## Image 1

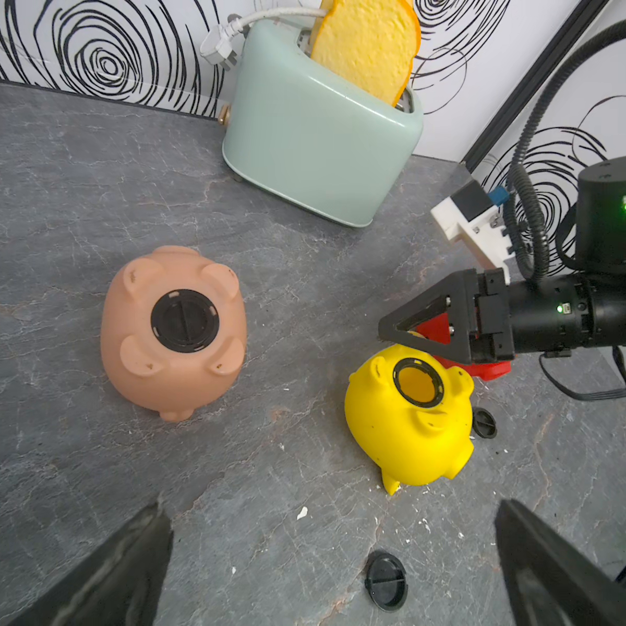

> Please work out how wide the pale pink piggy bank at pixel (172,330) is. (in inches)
4 inches
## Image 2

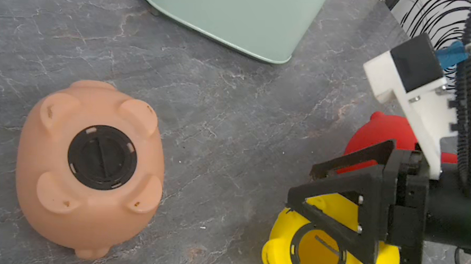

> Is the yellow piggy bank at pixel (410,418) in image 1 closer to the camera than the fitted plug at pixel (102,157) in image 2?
no
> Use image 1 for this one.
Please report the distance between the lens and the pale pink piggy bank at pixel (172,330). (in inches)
9 inches
